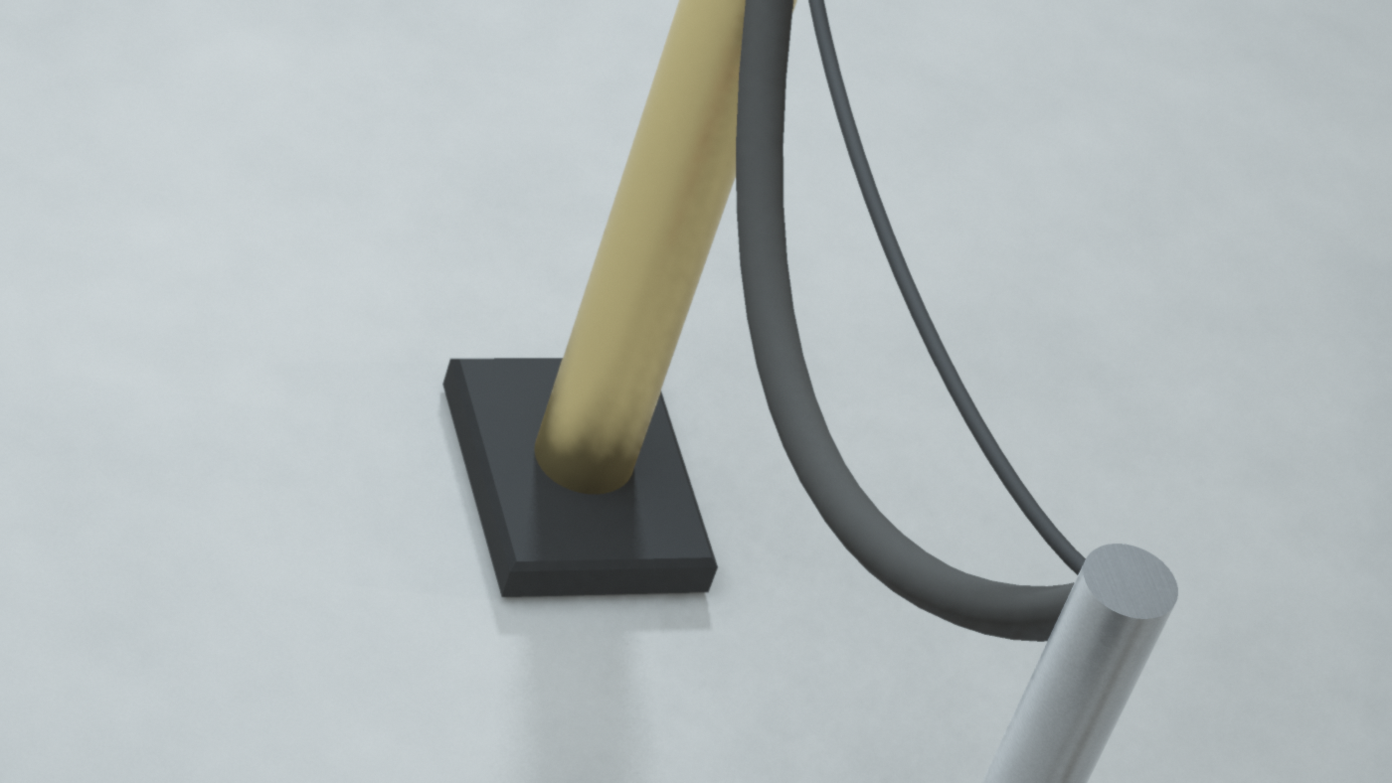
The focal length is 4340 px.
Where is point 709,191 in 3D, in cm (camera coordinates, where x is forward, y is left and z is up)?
(116.0, -0.4, 5.3)

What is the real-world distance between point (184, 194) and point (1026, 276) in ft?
0.882

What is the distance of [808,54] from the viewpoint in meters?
1.427

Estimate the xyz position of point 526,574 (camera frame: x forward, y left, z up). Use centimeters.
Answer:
(121.7, 4.8, -5.1)

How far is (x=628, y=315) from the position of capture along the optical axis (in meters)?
1.191

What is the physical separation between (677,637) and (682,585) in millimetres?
16

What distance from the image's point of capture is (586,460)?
4.038 feet

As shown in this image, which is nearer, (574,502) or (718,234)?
(574,502)

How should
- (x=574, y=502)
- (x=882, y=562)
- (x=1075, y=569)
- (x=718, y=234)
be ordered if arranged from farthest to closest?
1. (x=718, y=234)
2. (x=574, y=502)
3. (x=882, y=562)
4. (x=1075, y=569)

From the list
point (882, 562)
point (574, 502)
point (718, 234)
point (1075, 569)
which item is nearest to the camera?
point (1075, 569)

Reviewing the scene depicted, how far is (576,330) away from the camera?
1.210 metres

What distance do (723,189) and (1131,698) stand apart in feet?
0.687

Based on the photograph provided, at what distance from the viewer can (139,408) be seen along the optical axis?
1241mm

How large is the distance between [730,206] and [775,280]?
0.261 metres

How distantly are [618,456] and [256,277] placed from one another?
13.4 cm

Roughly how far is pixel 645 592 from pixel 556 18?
249mm

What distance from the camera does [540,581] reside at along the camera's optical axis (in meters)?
1.221

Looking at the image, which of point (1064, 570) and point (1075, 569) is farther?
point (1064, 570)

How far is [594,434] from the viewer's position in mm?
1224

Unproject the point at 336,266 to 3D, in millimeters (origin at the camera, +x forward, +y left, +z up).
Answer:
(1301, 108, 37)

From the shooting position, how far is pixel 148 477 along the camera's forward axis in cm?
122.3

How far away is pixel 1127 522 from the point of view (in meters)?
1.310

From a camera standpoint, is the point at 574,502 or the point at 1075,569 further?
the point at 574,502
